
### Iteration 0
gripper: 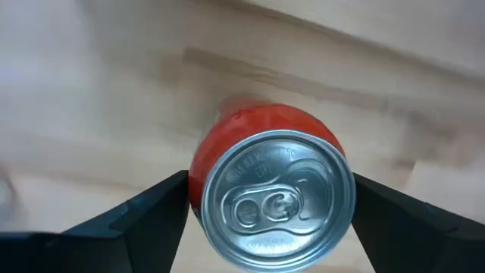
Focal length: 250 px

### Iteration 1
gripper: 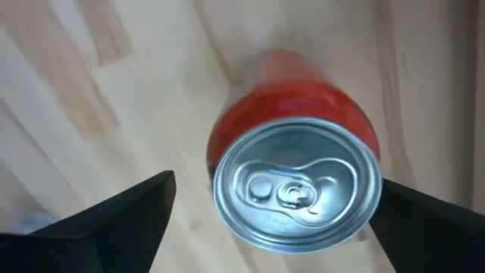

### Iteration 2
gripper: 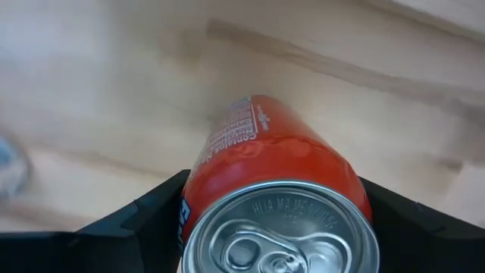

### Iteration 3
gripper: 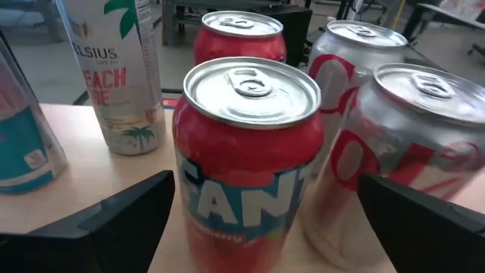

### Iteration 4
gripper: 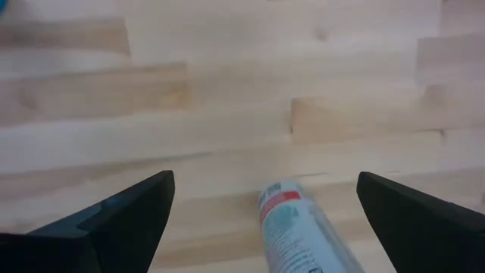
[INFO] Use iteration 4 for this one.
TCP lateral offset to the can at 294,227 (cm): right by 2.7
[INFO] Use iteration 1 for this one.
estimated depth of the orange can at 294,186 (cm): 7.9
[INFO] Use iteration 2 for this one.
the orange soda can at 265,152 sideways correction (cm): left by 0.4
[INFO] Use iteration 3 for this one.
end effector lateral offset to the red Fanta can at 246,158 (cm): left by 0.9
